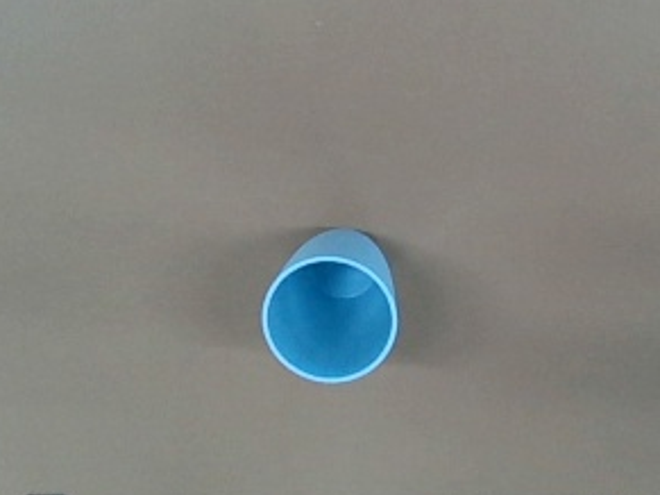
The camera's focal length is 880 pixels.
Of point (436, 487) and point (556, 73), the one nearer the lens is point (556, 73).
The distance from the camera to point (261, 214) is 0.609 metres.
Going straight from point (144, 459) to point (134, 169) covers 0.223 metres.
